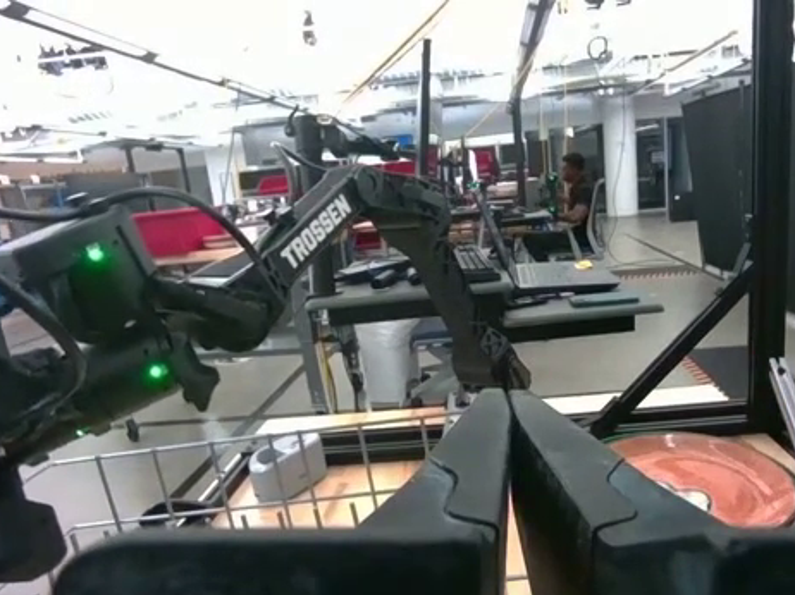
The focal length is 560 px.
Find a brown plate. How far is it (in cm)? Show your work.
Location: (711, 470)
Endpoints: (653, 435), (794, 517)
Size in the image = sqrt((794 - 653)**2 + (517 - 435)**2) = 163 px
Actual size ~ 18.1 cm
Distance from the camera = focal length * actual size / size in the image = 560 * 18.1 / 163 = 62.2 cm
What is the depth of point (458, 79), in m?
4.648
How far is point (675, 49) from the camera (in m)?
4.516
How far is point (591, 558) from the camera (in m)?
0.061
